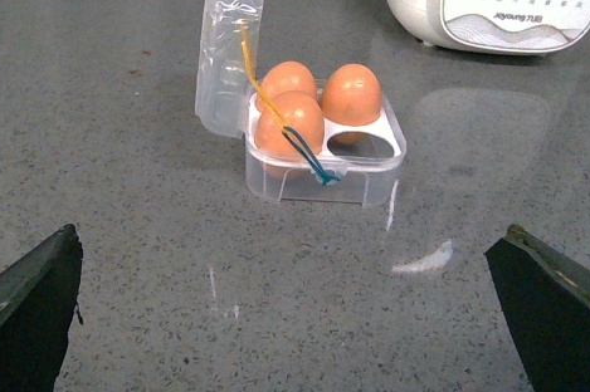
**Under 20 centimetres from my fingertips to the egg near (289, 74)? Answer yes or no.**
No

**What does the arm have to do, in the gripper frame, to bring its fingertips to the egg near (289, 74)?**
Right by 2.4 centimetres / down by 6.0 centimetres / forward by 23.2 centimetres

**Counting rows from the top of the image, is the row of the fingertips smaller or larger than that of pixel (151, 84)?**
Larger

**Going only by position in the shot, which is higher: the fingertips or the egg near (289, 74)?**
The egg near (289, 74)

